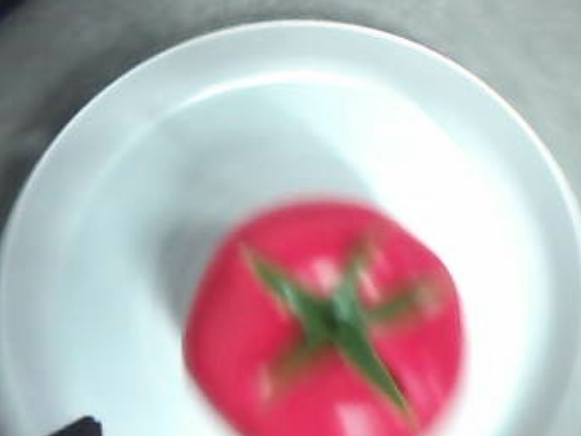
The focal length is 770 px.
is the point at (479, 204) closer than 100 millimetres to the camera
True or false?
false
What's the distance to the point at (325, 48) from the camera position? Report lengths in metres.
Somewhere near 0.249 metres.
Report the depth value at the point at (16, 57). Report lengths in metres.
The depth is 0.256 metres.
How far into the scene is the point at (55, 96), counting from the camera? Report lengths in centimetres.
Estimated at 25.6 centimetres.
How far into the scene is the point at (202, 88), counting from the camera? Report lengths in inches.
It's roughly 9.8 inches from the lens.
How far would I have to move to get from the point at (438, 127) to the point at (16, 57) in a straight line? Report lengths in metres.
Roughly 0.134 metres in a straight line.
